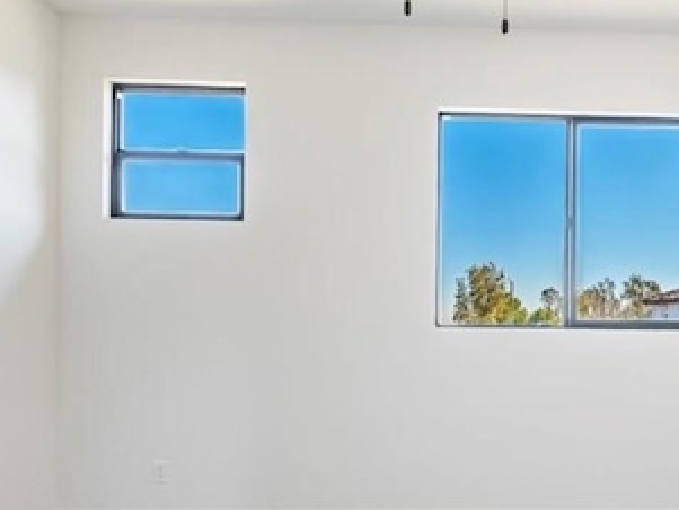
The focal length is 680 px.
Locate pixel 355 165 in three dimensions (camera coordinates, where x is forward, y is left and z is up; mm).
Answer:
(3831, -113, 475)

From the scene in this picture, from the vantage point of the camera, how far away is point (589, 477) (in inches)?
135

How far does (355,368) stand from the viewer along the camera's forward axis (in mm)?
3724

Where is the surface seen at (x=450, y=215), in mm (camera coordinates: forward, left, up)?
(3849, -641, 221)

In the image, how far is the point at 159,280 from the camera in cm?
395

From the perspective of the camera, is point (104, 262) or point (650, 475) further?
point (104, 262)

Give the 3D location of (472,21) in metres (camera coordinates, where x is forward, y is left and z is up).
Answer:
(3.69, -0.73, 1.24)

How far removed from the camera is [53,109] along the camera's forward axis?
411cm

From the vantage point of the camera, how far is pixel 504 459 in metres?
3.53

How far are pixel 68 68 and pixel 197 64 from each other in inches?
26.8

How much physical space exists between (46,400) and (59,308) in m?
0.49

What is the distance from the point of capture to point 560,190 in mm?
3756

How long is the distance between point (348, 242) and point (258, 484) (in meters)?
1.40

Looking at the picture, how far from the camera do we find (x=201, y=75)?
13.2ft

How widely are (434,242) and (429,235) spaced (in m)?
0.04

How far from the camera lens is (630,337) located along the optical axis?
3.47m

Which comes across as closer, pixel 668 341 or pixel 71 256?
pixel 668 341

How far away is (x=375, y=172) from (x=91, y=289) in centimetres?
165

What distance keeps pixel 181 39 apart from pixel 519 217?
2067 mm

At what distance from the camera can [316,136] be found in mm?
3888

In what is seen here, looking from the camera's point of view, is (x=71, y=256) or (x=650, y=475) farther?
(x=71, y=256)
